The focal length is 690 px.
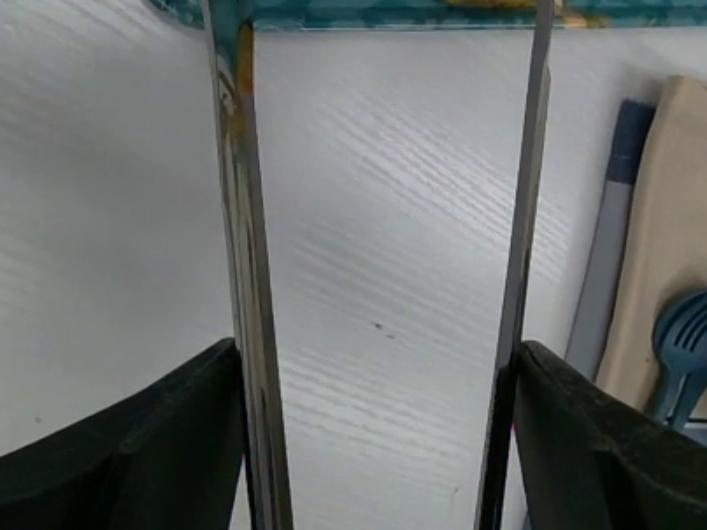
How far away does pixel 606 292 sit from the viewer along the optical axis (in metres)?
0.28

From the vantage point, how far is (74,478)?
2.89 inches

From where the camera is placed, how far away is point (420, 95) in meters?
0.24

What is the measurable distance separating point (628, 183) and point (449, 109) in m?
0.08

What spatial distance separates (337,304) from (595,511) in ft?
0.61

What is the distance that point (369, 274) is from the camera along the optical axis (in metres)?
0.26

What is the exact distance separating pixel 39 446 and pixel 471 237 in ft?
0.65

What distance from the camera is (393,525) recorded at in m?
0.29

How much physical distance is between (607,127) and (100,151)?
0.19m

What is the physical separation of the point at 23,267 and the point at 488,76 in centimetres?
17.0

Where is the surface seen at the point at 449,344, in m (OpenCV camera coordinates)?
(0.039, 0.032, 0.275)

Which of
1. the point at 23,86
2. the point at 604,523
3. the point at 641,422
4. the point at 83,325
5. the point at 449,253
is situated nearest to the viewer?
the point at 604,523

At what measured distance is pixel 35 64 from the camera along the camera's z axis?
20.9cm

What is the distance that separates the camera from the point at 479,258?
10.56 inches

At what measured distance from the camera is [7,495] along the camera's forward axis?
6.6 centimetres

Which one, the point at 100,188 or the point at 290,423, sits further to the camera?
the point at 290,423

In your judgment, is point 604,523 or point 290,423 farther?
point 290,423

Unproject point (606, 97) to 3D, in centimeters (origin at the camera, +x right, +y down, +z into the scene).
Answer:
(10.0, -6.7, 26.5)

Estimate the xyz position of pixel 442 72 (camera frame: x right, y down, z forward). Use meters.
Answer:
(0.032, -0.069, 0.244)

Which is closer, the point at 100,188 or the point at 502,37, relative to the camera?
the point at 100,188

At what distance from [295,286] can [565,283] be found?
0.376 feet

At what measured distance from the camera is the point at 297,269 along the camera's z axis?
24.9cm

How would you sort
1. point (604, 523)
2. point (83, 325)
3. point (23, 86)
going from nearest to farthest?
point (604, 523) → point (23, 86) → point (83, 325)
